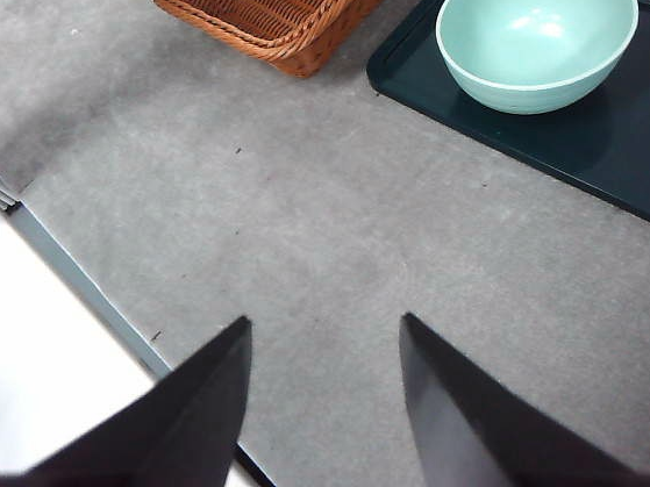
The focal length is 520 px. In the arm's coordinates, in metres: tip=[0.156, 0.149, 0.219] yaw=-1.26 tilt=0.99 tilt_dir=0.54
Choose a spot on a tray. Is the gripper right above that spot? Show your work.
Tray: at (614, 144)
Where the gripper would land: (443, 457)
Offset right in the picture ≈ 0.130 m
Offset up in the picture ≈ 0.178 m
Picture right, in the arm's axes = (cos(yaw), sin(yaw)) = (cos(-1.26), sin(-1.26)) = (0.306, -0.952)
Picture up, in the arm's axes = (-sin(yaw), cos(yaw)) = (0.952, 0.306)
Move = offset right * picture right + offset up * picture up = 0.130 * (0.306, -0.952) + 0.178 * (0.952, 0.306) = (0.209, -0.069) m
Goal = tip + move = (0.156, 0.149) + (0.209, -0.069) = (0.365, 0.080) m
Length of the move = sqrt(0.209^2 + (-0.069)^2) = 0.220 m
Lined up (within 0.02 m)? 0.220 >= 0.02, so no
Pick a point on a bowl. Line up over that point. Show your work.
Bowl: at (537, 27)
Where the gripper would land: (443, 457)
Offset right in the picture ≈ 0.104 m
Offset up in the picture ≈ 0.282 m
Picture right, in the arm's axes = (cos(yaw), sin(yaw)) = (cos(-1.26), sin(-1.26)) = (0.306, -0.952)
Picture up, in the arm's axes = (-sin(yaw), cos(yaw)) = (0.952, 0.306)
Move = offset right * picture right + offset up * picture up = 0.104 * (0.306, -0.952) + 0.282 * (0.952, 0.306) = (0.300, -0.013) m
Goal = tip + move = (0.156, 0.149) + (0.300, -0.013) = (0.456, 0.136) m
Length of the move = sqrt(0.300^2 + (-0.013)^2) = 0.300 m
Lined up before moving (within 0.02 m)? 0.300 >= 0.02, so no
